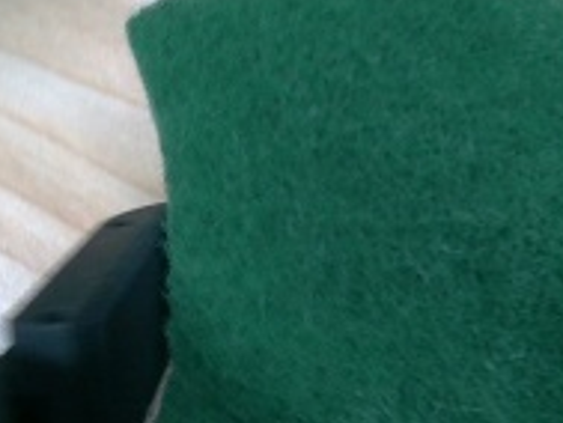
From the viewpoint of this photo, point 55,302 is 6.9 cm away.
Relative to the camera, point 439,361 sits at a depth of 7.1 cm.
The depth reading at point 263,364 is 7.2 cm.
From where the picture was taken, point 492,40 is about 7.8 cm away.
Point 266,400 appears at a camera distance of 7.2 cm.
